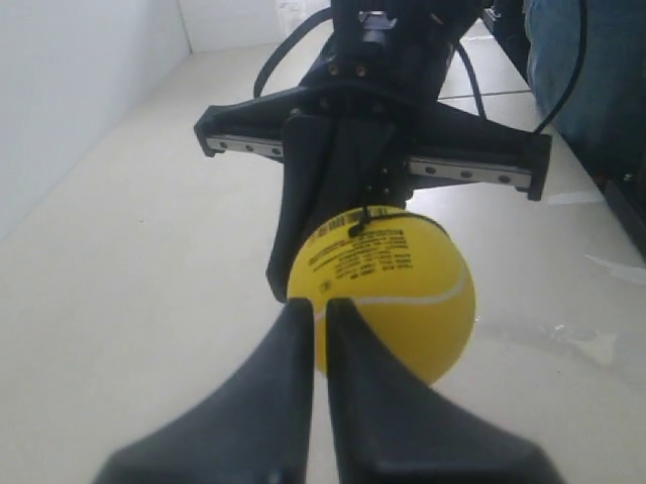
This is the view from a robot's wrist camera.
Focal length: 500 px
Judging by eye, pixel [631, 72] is 50.3 centimeters from the camera.
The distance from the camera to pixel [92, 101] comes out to 79.3 centimeters.
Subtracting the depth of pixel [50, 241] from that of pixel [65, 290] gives -8.1 centimeters.
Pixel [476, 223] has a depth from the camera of 51.4 centimeters.
